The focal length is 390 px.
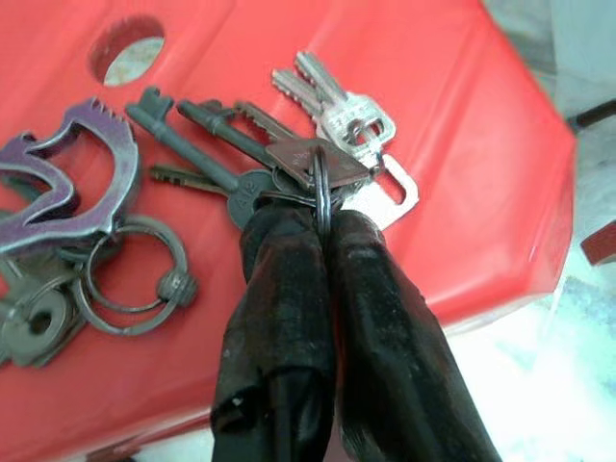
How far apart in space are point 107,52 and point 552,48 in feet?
2.39

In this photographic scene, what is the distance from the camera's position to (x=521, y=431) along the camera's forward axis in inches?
18.55

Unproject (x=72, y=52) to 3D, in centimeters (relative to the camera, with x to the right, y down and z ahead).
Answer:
(-8.9, -6.7, 14.8)

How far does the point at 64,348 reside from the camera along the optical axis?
0.351ft

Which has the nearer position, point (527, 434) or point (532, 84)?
point (532, 84)

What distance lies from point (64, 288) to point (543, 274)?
0.12 meters

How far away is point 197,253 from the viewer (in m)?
0.11

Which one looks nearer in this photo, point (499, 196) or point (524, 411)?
point (499, 196)

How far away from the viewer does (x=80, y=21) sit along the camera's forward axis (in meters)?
0.15

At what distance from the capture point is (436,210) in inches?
4.23

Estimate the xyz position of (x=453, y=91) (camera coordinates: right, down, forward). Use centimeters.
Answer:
(4.5, -4.2, 11.9)

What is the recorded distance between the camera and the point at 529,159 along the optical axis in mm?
109

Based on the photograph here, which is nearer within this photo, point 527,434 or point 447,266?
point 447,266

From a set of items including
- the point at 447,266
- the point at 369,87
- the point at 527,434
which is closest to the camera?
the point at 447,266

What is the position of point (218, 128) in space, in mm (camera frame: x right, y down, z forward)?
(-26, -29, 114)

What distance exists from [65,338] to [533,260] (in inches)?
4.95

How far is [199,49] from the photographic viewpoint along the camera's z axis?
0.14 metres

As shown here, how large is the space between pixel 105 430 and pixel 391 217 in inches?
3.69

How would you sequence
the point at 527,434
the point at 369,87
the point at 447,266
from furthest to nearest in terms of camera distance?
the point at 527,434, the point at 369,87, the point at 447,266

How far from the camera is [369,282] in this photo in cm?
6.5

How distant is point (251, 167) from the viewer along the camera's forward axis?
0.12m

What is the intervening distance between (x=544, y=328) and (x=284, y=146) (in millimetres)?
525

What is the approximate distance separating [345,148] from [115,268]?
7.5cm
